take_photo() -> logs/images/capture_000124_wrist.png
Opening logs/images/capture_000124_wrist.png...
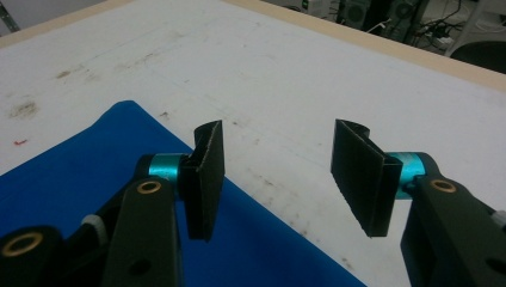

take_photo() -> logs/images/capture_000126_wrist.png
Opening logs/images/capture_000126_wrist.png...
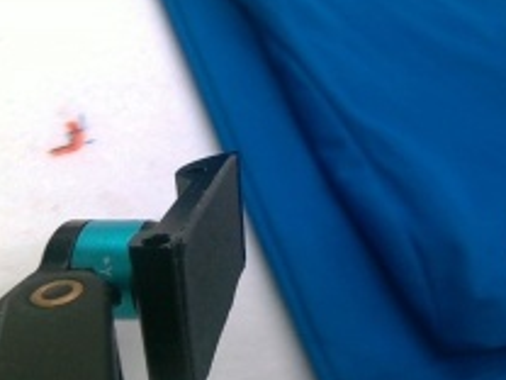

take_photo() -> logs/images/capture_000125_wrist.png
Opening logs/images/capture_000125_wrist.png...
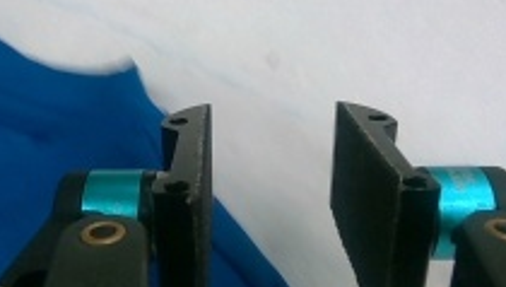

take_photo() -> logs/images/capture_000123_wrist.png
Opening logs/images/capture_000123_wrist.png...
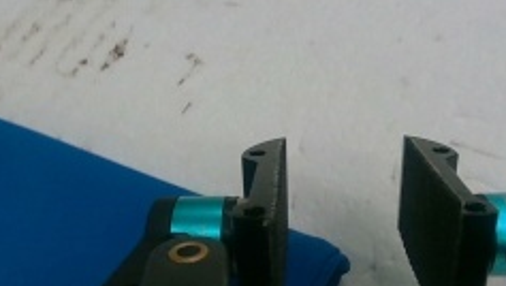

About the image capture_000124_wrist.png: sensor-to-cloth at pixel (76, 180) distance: 0.212m
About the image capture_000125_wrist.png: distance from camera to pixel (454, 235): 0.079m
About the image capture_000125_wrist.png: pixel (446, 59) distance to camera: 0.155m
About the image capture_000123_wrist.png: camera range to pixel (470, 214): 0.070m
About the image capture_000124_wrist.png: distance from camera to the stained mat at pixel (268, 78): 0.303m
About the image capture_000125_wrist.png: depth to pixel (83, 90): 0.147m
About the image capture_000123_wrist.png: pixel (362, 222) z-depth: 0.117m
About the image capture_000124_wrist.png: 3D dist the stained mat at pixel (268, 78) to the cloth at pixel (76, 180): 0.215m
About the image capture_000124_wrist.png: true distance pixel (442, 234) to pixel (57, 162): 0.273m
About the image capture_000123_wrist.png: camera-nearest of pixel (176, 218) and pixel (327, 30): pixel (176, 218)
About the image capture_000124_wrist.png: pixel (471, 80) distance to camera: 0.287m
